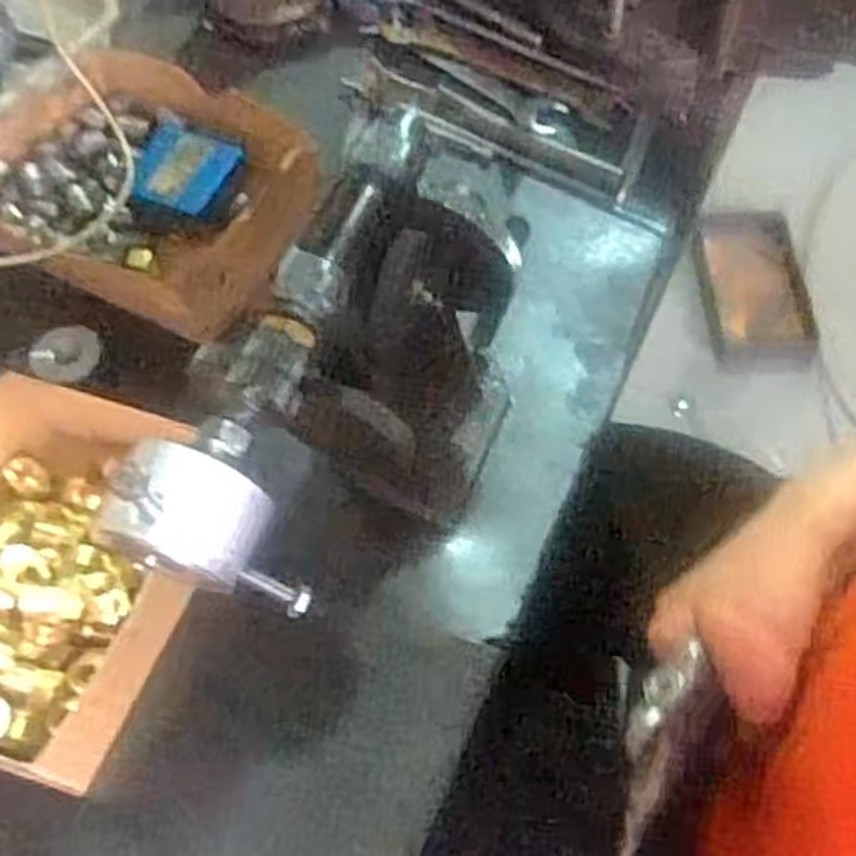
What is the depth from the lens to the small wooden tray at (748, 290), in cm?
132.0
